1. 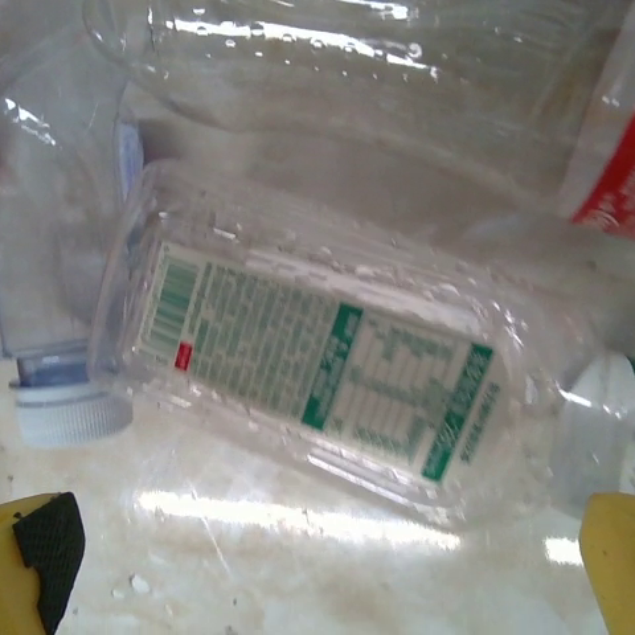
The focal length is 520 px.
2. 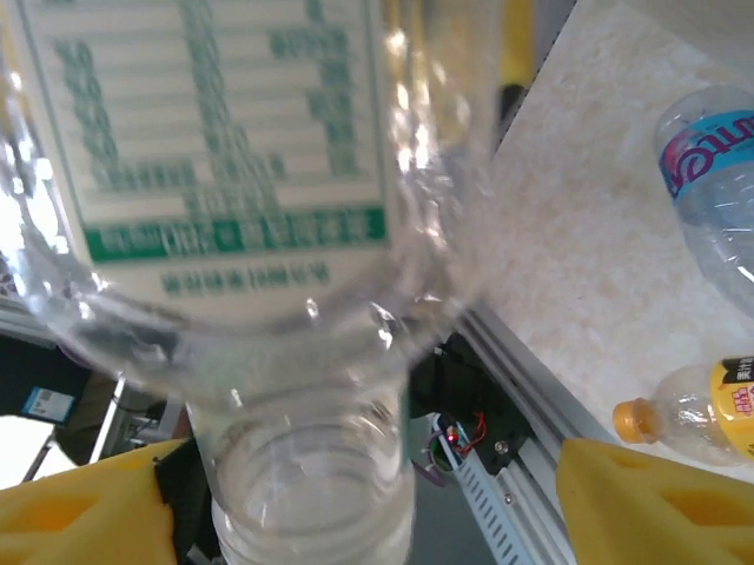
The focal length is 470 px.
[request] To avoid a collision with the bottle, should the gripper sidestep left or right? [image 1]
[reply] right
